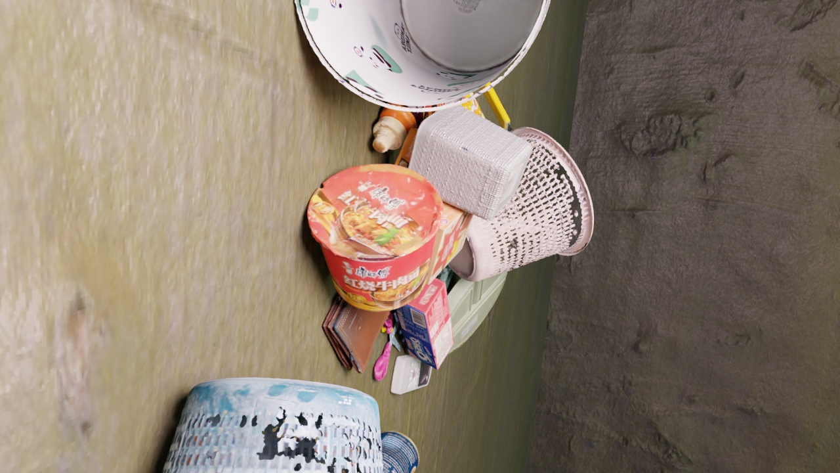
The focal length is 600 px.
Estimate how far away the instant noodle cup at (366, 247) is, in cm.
64.7
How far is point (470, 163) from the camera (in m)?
0.66
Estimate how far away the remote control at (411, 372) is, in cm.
99.2
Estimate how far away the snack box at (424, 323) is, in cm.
87.2
